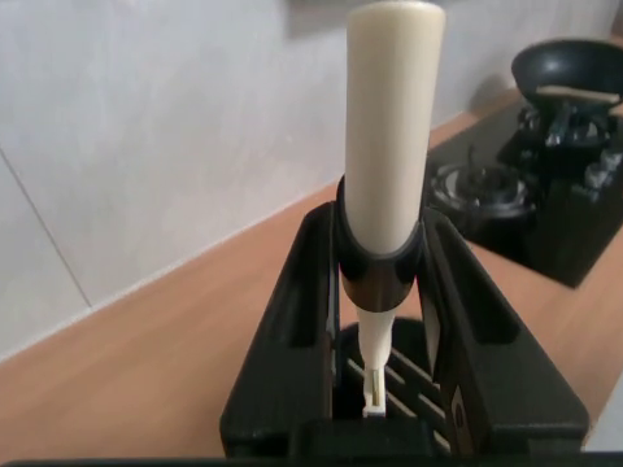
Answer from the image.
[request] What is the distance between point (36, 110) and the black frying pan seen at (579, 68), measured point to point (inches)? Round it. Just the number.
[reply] 39
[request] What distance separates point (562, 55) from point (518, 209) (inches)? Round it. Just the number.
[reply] 17
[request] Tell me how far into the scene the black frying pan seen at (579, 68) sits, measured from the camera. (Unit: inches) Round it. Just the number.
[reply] 34
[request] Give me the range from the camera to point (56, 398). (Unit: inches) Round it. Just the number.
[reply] 20
